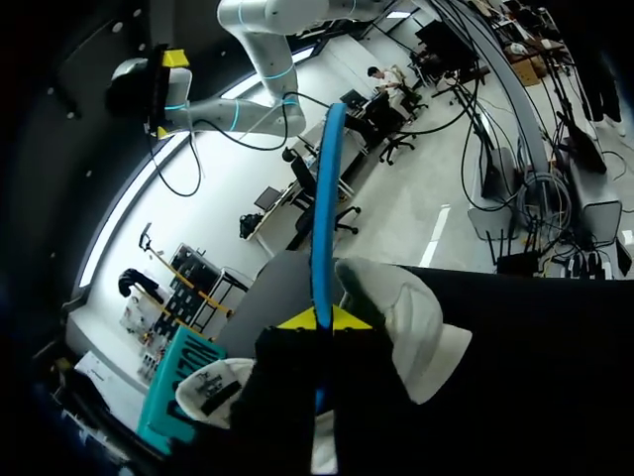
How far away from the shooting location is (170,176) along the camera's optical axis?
2584 millimetres

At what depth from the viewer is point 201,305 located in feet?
7.48

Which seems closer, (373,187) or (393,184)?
(393,184)

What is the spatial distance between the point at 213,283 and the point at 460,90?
9.893 feet

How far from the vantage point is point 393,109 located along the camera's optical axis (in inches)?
116.69

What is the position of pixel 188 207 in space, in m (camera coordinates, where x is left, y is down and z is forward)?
(2.009, -0.390, 2.690)

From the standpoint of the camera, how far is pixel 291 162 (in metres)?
2.19

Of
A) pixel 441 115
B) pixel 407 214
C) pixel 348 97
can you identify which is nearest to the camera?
pixel 407 214

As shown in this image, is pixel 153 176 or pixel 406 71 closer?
pixel 153 176

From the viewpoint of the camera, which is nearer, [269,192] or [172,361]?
[172,361]

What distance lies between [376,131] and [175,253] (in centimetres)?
320.0

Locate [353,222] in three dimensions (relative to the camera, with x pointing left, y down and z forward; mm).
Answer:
(-369, -127, 2412)

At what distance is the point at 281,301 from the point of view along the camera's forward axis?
0.47 m

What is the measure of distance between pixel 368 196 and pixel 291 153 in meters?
1.08

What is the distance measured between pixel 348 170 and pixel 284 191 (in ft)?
4.71

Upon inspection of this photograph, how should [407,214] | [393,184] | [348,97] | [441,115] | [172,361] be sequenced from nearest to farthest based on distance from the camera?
[172,361] < [407,214] < [393,184] < [441,115] < [348,97]

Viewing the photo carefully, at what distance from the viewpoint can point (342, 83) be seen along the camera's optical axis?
371.5cm

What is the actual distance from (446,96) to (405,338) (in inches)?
167.39

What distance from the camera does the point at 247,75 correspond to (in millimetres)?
2639

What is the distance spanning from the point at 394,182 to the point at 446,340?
2348 millimetres

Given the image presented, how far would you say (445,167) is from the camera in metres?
1.64

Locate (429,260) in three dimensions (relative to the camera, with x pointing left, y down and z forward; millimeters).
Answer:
(-660, 164, 1152)

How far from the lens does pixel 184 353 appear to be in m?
0.35
